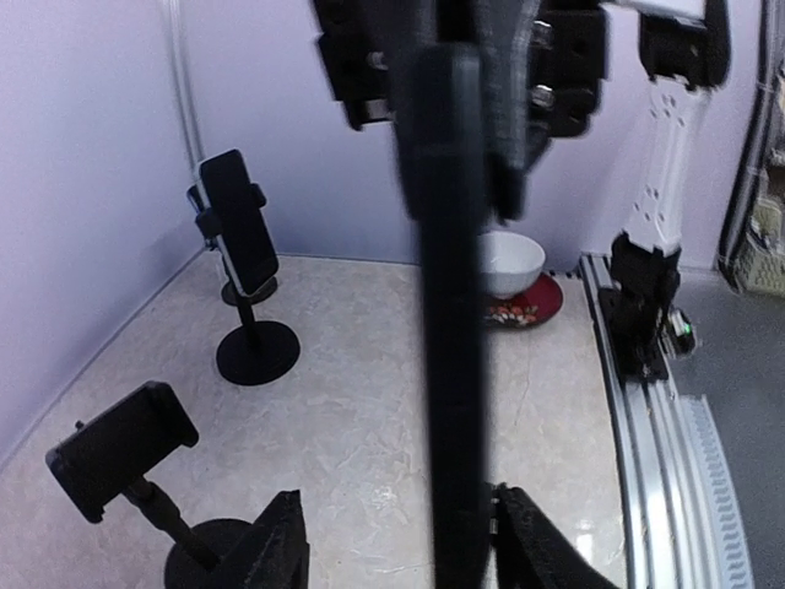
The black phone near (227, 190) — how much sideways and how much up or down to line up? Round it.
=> In the wrist camera view, aligning the jaws with the black phone near (227, 190) takes a move of 16 centimetres left and 0 centimetres up.
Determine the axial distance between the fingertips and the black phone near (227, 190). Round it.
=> The forward distance from the fingertips along the gripper's pointing direction to the black phone near (227, 190) is 34 centimetres.
